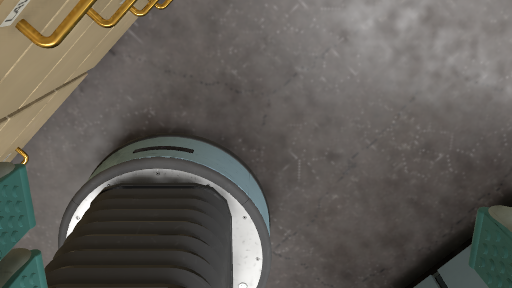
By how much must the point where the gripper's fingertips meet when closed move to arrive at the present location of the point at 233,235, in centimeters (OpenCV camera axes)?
(-5.2, 18.5, 94.0)

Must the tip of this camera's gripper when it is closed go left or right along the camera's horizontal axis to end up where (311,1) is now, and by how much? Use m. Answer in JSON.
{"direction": "right", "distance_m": 0.135}

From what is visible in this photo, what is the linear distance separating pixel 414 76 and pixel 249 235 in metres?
0.58

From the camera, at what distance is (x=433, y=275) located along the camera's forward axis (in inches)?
50.52

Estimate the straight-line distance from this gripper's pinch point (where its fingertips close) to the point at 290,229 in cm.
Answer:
123.5

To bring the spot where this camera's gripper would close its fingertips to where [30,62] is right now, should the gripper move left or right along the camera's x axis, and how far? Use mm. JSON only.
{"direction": "left", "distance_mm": 273}

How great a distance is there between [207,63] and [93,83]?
29.9cm

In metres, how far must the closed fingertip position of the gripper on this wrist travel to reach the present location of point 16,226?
0.06

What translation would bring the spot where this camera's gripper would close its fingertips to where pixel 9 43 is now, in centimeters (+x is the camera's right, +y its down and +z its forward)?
(-23.5, -12.1, 31.4)

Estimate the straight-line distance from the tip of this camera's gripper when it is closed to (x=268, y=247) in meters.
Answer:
0.98

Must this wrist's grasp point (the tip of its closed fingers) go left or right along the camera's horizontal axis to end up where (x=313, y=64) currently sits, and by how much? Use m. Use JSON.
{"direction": "right", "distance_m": 0.146}

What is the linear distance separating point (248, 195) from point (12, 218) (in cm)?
95.3

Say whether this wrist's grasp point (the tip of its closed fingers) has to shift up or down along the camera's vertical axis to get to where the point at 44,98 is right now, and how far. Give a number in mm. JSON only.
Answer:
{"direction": "up", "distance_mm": 109}

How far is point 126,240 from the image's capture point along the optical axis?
0.81 m

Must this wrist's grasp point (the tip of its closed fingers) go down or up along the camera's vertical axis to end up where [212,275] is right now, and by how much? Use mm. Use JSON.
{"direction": "down", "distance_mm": 193}

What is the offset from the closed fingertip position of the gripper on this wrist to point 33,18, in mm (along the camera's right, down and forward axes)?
(-213, -146, 316)

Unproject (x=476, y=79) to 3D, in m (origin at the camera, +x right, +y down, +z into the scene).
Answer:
(0.566, -0.166, 1.196)

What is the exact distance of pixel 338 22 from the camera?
114.7 cm

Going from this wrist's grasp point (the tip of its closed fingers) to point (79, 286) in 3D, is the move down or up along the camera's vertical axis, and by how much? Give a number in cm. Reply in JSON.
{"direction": "down", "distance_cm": 18.4}

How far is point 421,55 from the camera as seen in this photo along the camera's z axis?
1.18m
